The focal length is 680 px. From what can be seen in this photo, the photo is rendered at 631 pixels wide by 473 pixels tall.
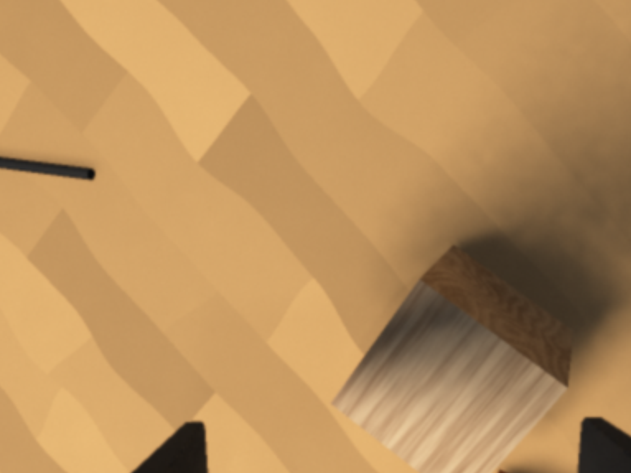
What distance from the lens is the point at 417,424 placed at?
0.188 m

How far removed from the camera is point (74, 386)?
299 millimetres

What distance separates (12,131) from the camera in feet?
0.933

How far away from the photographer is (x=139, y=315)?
27.8 centimetres

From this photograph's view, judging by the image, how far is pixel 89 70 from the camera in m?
0.265

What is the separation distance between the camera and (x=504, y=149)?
0.695ft

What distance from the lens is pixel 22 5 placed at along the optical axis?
27.1 cm
